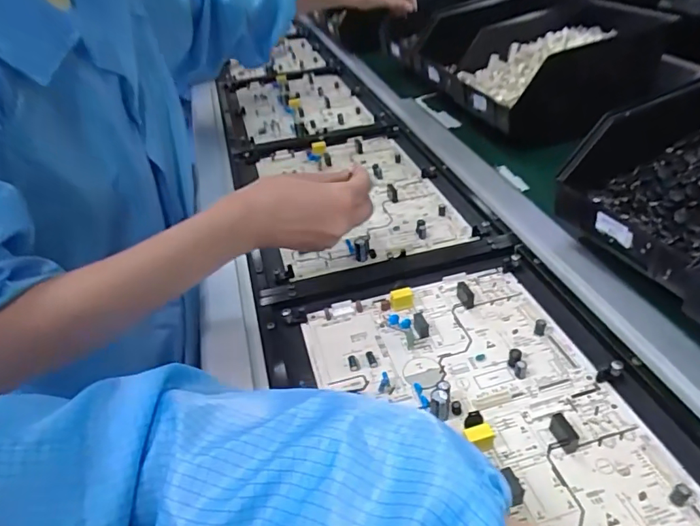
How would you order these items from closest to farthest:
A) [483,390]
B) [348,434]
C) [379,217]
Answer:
1. [348,434]
2. [483,390]
3. [379,217]

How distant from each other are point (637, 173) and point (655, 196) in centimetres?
3.0

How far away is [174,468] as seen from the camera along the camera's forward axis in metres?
0.23

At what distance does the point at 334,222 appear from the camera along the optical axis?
0.41 m

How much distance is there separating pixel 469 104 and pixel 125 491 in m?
0.60

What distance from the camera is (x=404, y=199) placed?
1.919ft

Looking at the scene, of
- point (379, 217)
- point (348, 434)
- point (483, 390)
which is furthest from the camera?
point (379, 217)

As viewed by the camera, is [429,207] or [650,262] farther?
[429,207]

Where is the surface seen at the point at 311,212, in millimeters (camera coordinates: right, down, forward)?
(-30, -41, 395)

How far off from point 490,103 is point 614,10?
21.8cm

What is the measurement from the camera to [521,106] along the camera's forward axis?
22.68 inches

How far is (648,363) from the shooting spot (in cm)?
35.6

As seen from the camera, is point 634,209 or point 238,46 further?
point 238,46

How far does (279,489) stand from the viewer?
0.21m

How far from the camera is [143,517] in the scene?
25.2 cm

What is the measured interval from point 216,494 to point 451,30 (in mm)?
779

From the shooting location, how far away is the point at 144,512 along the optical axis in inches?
9.87

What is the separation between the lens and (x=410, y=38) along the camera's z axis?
35.64 inches

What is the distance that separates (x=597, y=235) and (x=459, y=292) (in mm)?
125

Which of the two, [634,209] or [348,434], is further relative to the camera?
[634,209]

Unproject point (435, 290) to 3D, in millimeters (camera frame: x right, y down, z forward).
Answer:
(79, 25, 449)

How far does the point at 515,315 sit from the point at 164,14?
68.0cm

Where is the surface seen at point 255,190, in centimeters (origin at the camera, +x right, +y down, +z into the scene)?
(-7.6, -5.9, 40.2)
